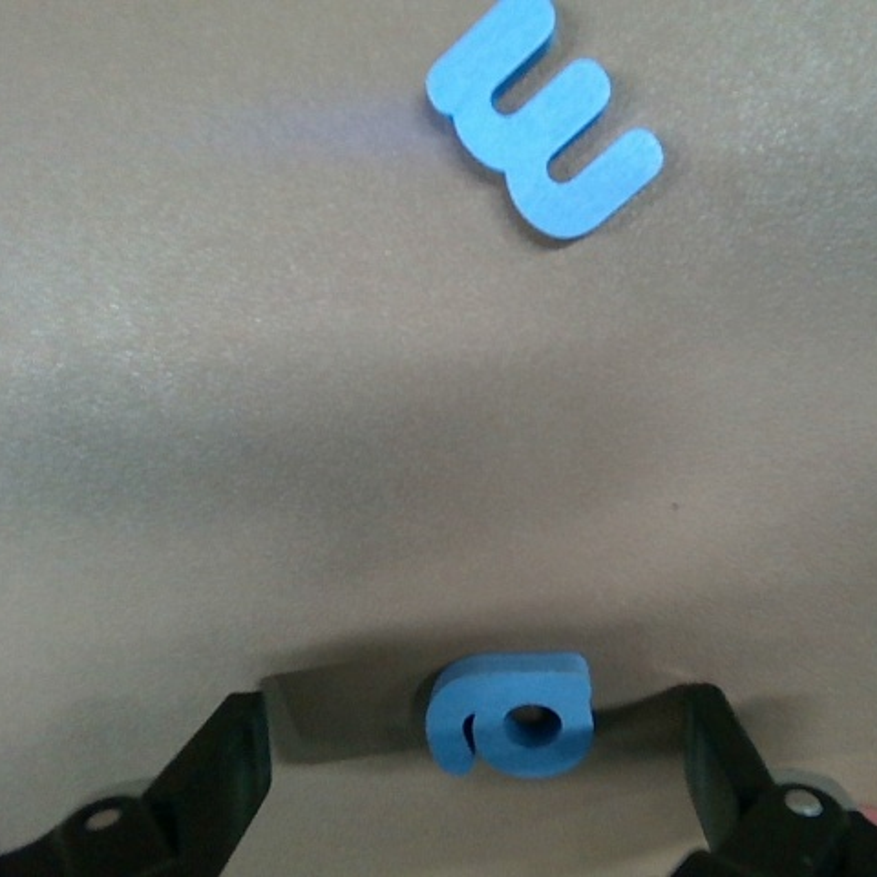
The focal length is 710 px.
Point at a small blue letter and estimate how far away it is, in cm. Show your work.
Pixel: (517, 145)
Endpoints: (484, 164), (603, 70)
Apparent size = √((603 - 484)² + (164 - 70)²) = 152 px
True size ≈ 2.4 cm
Distance from the camera = focal length · true size / apparent size = 710 · 2.4 / 152 = 11.2 cm
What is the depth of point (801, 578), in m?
0.135
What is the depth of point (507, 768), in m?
0.139
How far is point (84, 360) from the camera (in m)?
0.133
